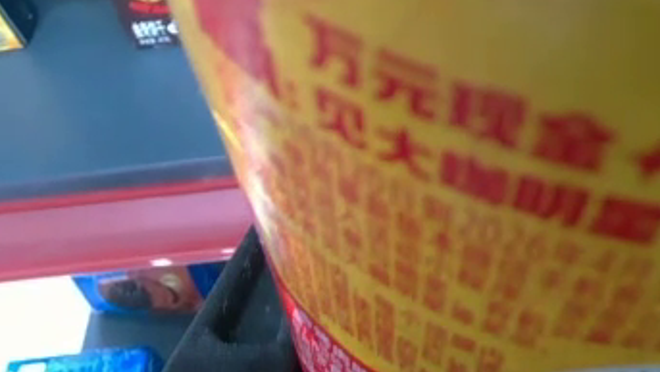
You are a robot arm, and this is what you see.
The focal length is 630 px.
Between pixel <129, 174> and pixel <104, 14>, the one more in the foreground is pixel <129, 174>.
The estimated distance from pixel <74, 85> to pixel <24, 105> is 2.5 cm.
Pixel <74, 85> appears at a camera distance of 34.1 cm.
